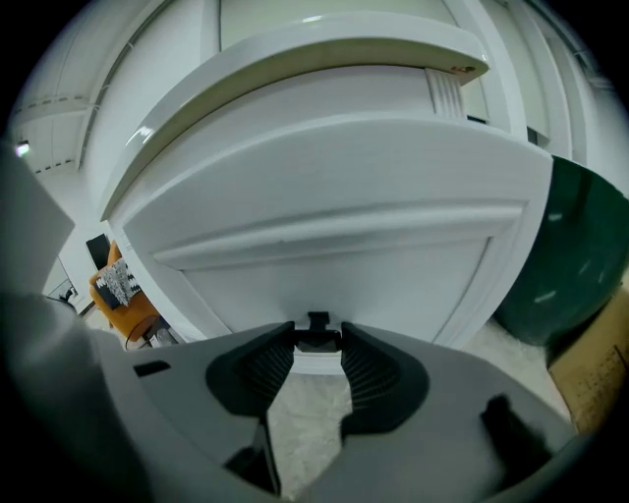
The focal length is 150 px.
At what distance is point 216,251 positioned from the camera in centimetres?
7.9

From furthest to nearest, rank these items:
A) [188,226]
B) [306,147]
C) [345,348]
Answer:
[345,348] → [188,226] → [306,147]

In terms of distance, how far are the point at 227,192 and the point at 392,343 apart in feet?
0.380

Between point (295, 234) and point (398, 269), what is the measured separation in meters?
0.060

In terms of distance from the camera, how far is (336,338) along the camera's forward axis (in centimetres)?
9.5

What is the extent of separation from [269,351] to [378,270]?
0.260 feet

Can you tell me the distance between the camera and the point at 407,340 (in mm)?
68

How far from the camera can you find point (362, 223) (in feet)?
0.206

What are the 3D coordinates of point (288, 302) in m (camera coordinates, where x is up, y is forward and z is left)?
(-0.036, 0.101, 0.020)

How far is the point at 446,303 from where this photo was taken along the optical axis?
8.8 cm

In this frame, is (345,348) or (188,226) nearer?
(188,226)

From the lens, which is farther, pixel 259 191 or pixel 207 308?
pixel 207 308

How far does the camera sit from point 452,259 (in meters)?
0.069

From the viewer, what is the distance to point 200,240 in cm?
8.0

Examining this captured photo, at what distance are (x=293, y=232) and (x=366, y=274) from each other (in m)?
0.047

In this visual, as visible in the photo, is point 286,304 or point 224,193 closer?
point 224,193

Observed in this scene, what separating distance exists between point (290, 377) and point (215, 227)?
64.4 cm

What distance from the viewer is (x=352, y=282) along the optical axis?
3.40 inches

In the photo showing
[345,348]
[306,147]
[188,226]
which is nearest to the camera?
[306,147]

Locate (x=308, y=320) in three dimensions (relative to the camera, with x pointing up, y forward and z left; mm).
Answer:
(-54, 108, 6)

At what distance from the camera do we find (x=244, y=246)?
0.074 m

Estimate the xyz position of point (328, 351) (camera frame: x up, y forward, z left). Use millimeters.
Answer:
(-75, 99, -9)
